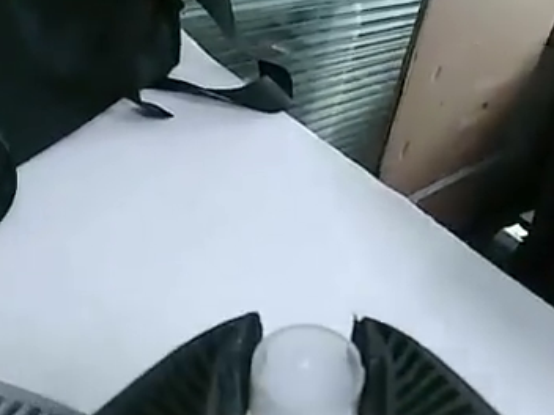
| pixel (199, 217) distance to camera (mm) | 545 |
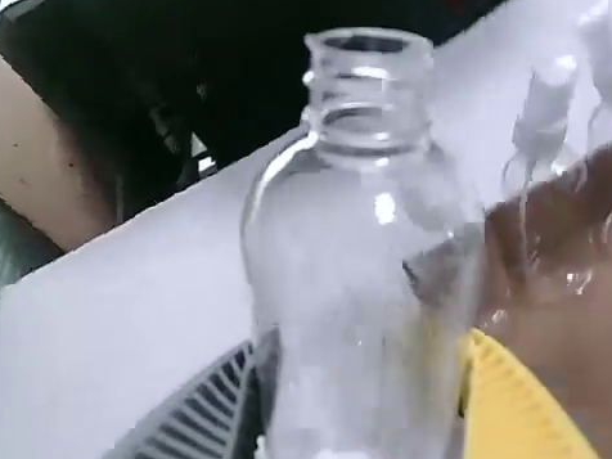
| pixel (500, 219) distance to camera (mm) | 300 |
